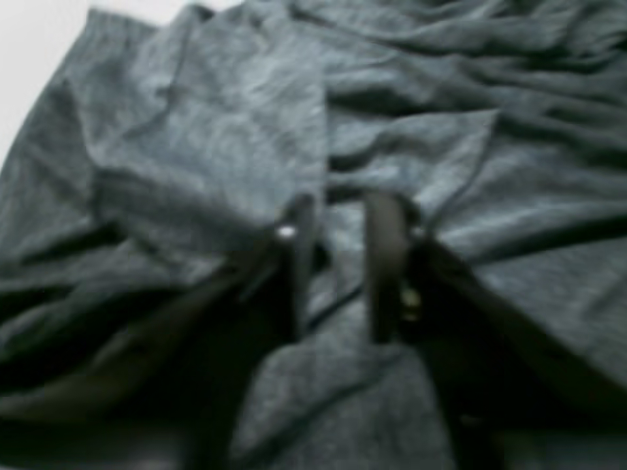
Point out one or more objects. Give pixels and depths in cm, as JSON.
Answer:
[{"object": "cloth", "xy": [573, 163], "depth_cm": 21.0}]

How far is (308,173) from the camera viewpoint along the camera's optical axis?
0.170 metres

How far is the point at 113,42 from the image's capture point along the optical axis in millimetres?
197

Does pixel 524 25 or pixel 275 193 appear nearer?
pixel 275 193

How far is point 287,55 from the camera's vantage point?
199 millimetres

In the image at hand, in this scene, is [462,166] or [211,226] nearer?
[211,226]

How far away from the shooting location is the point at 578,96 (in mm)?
222

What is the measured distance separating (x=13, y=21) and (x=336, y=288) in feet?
0.718

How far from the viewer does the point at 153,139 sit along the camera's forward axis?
0.170 metres

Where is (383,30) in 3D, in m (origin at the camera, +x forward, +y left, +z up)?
(0.222, -0.044, 0.130)

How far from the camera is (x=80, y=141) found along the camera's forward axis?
6.75 inches

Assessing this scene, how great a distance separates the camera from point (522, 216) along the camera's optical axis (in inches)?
7.32

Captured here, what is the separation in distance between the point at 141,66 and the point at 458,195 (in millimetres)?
180

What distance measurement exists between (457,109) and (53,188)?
213 mm

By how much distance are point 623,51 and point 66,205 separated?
37.0cm

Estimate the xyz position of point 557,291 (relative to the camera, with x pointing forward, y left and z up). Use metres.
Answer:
(0.168, -0.123, -0.029)

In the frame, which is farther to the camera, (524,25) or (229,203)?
(524,25)

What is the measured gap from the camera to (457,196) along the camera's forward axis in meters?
0.190
